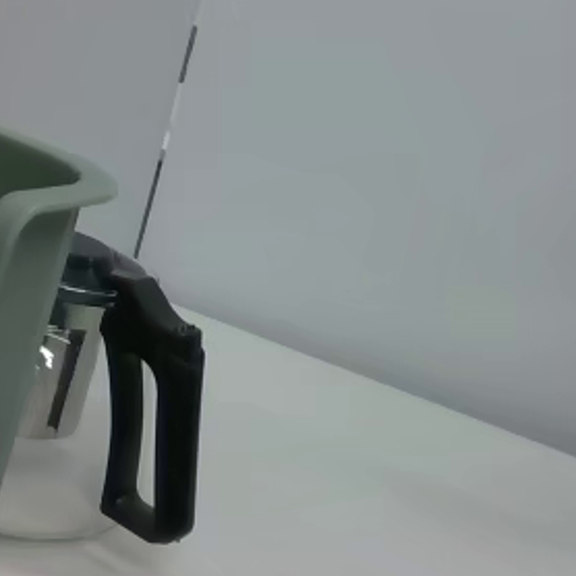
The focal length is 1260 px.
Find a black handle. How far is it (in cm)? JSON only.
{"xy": [141, 330], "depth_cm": 50.6}
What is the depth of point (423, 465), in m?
0.753
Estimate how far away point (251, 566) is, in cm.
56.6
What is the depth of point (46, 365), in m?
0.523
